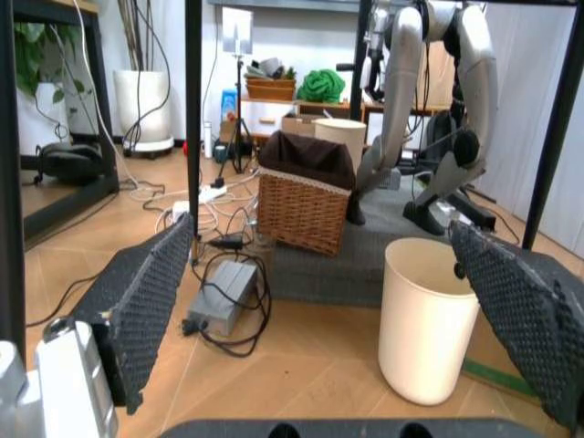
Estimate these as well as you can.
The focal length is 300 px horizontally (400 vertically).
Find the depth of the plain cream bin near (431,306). about 61.9 centimeters
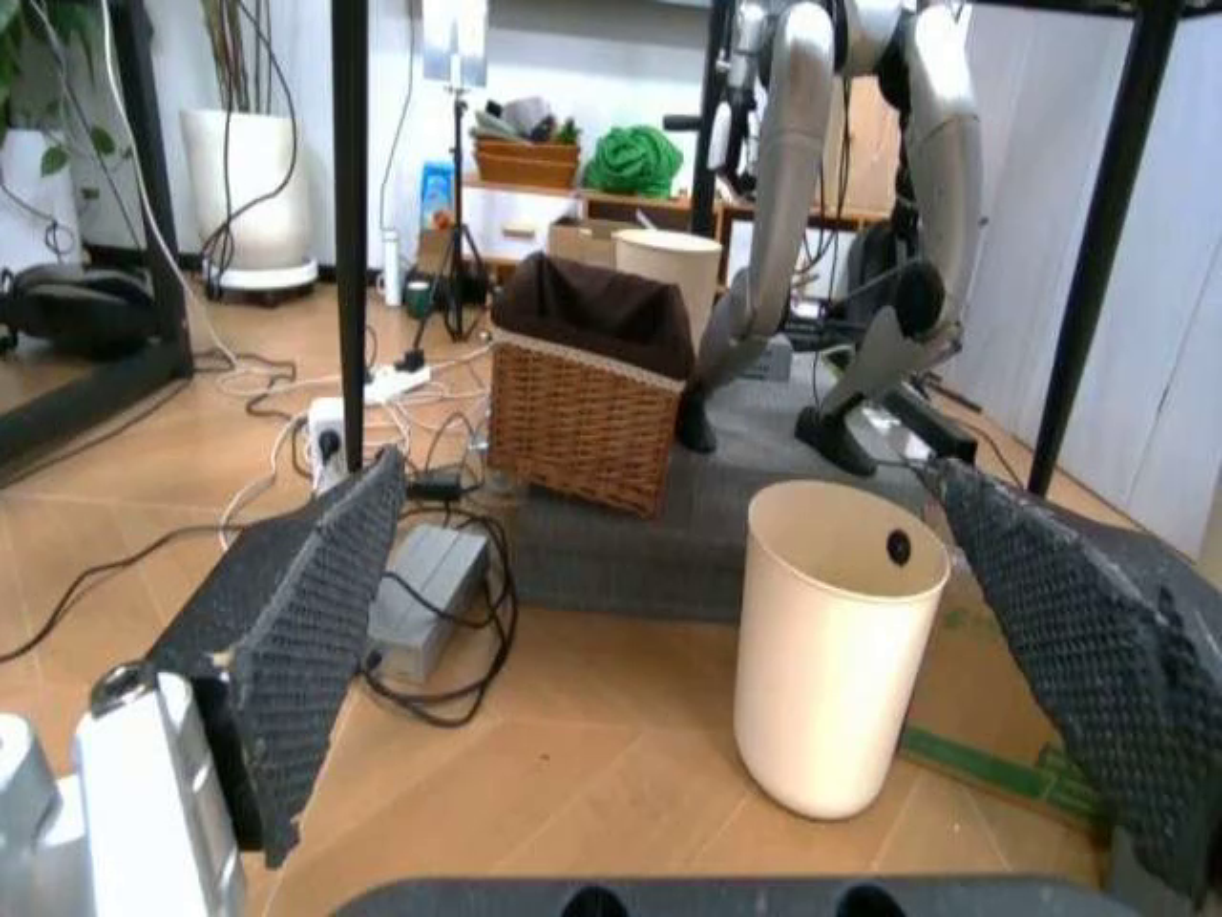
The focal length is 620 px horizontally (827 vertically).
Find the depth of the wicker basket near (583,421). about 99.6 centimeters
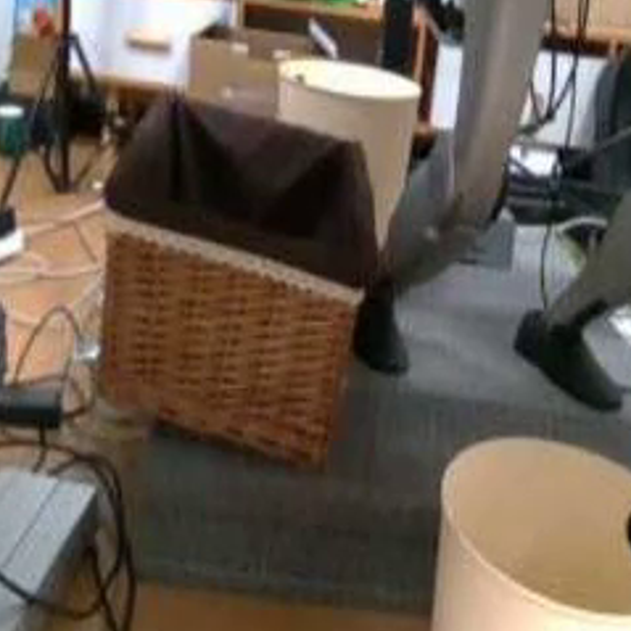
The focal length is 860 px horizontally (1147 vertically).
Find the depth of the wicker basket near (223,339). about 102.4 centimeters
